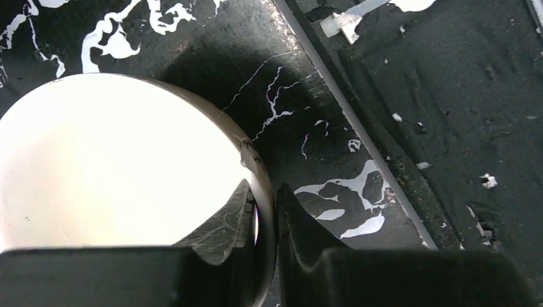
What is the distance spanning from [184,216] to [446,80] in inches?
5.10

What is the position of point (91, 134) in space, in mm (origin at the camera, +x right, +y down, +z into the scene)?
(-74, -8, 134)

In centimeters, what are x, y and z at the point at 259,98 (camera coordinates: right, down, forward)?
(-0.6, -2.7, 15.8)

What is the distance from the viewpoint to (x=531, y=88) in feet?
0.420

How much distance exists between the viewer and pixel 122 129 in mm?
137

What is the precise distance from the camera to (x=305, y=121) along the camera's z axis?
158 millimetres

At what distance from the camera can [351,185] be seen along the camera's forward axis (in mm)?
166

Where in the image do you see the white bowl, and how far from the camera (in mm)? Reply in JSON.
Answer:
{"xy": [114, 167], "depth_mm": 147}

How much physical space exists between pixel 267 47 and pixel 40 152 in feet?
0.334

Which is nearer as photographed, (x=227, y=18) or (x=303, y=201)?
(x=227, y=18)

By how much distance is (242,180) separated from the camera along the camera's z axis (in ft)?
0.447

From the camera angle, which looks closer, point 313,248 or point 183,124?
point 313,248

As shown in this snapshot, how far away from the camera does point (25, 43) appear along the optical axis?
18.0 centimetres

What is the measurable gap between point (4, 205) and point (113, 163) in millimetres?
42

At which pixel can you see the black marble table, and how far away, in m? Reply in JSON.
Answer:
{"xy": [183, 7], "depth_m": 0.148}

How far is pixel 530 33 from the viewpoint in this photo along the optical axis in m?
0.120

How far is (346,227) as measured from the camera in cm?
17.8

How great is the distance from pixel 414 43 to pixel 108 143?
0.133 metres
